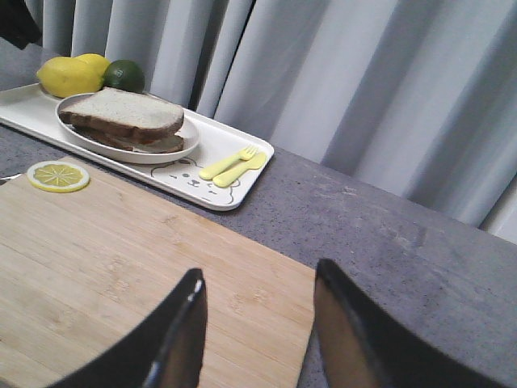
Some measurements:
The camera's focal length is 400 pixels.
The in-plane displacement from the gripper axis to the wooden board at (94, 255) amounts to 14.4cm left and 10.7cm down.
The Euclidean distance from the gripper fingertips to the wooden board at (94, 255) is 27.1cm.
